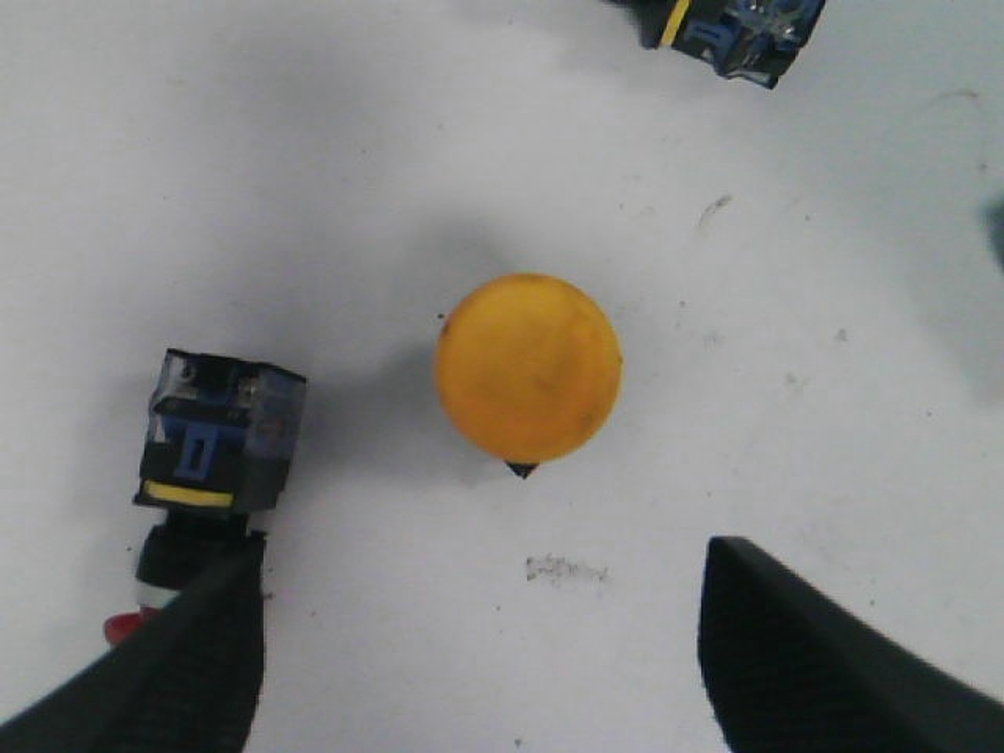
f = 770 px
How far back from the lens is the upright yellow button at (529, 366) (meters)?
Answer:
0.153
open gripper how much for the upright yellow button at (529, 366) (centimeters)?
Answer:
3.8
